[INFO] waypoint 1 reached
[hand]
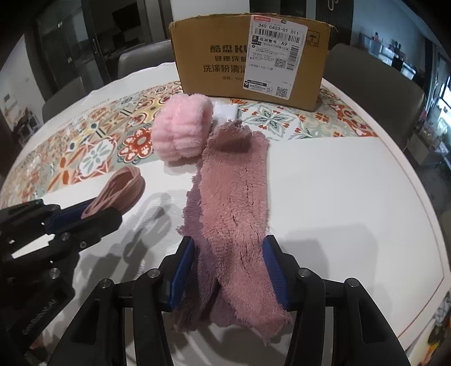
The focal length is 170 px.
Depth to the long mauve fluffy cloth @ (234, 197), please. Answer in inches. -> 5.6 inches
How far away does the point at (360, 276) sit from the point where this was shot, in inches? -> 4.1 inches
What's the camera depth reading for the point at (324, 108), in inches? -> 9.6 inches
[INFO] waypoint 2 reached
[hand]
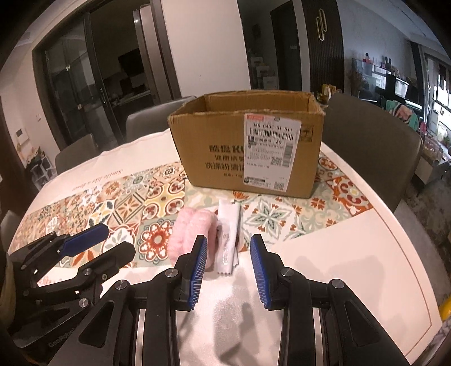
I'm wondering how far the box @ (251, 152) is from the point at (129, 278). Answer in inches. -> 10.5 inches
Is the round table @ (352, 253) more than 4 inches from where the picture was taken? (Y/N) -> Y
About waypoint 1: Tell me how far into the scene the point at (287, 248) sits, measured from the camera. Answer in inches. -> 5.0 inches
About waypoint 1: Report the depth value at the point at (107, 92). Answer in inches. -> 16.4 inches
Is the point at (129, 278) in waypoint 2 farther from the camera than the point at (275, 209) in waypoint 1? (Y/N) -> Y
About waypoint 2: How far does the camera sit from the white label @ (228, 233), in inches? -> 9.4 inches
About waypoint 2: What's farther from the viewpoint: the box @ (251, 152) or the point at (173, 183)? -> The point at (173, 183)
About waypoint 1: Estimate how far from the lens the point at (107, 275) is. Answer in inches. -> 4.6 inches
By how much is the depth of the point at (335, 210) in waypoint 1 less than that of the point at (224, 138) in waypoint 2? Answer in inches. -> 4.0 inches
